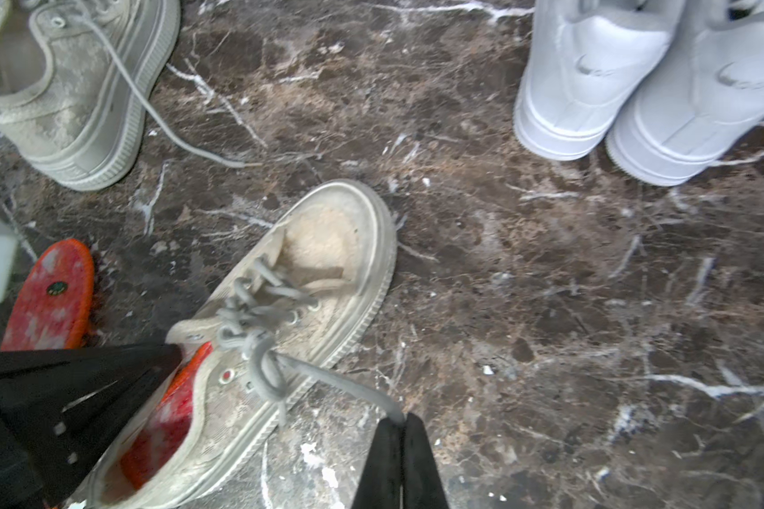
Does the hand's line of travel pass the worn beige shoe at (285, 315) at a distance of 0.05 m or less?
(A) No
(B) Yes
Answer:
(A) No
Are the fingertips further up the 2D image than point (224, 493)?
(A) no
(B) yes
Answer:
(B) yes
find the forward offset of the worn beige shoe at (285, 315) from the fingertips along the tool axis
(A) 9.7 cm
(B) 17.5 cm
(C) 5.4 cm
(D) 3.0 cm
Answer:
(A) 9.7 cm
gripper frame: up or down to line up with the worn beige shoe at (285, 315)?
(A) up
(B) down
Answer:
(B) down
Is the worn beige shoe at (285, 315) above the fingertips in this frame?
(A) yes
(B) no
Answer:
(A) yes
